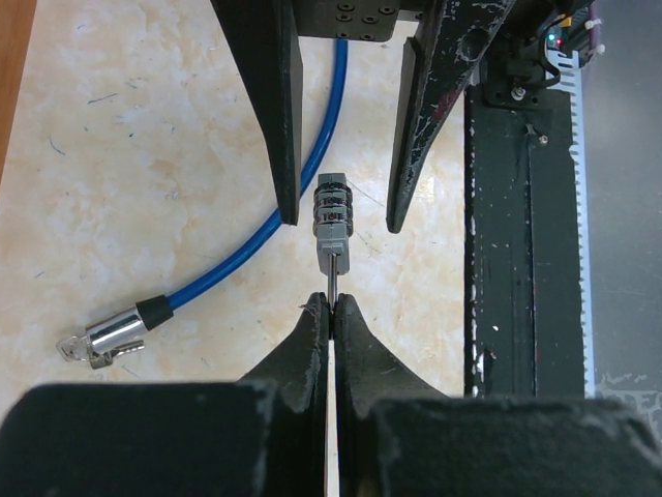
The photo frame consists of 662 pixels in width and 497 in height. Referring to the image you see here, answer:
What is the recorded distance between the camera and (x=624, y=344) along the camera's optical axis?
44.0 centimetres

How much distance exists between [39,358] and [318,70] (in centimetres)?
33.6

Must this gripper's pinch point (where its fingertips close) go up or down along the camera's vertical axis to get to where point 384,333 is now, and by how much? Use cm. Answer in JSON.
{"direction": "down", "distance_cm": 5.7}

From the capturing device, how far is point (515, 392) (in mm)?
413

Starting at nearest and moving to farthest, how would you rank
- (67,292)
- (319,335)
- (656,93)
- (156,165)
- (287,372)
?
(287,372), (319,335), (67,292), (156,165), (656,93)

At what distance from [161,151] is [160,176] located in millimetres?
22

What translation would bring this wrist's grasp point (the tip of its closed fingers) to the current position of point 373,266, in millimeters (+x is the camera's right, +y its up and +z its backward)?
(38, 3, -255)

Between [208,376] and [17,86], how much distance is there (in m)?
0.280

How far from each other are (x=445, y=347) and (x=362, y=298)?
90mm

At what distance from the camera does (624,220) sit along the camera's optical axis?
1.510 ft

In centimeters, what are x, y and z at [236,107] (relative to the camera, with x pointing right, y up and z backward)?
(-8.4, 12.6, -39.7)

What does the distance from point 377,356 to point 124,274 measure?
321 millimetres

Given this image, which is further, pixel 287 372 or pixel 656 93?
pixel 656 93

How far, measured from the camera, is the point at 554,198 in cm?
44.5

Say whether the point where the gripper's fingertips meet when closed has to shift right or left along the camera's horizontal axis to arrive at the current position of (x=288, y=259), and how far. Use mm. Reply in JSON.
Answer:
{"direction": "left", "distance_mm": 38}

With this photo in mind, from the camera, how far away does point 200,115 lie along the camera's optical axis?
15.34 inches

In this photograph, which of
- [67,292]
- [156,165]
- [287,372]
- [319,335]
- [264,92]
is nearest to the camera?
[287,372]

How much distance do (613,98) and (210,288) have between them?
464 mm

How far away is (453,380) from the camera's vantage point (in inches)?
15.97

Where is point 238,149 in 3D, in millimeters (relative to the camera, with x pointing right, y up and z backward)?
(-81, 87, -393)

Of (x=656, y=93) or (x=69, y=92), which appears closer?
(x=69, y=92)

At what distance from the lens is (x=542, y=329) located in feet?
1.390

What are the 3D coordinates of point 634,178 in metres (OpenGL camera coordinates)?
(0.324, 0.075, -0.470)

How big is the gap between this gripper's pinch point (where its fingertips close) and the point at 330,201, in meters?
0.036

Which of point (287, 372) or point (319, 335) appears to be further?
point (319, 335)

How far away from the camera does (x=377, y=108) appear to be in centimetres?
42.5

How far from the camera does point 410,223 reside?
417 mm
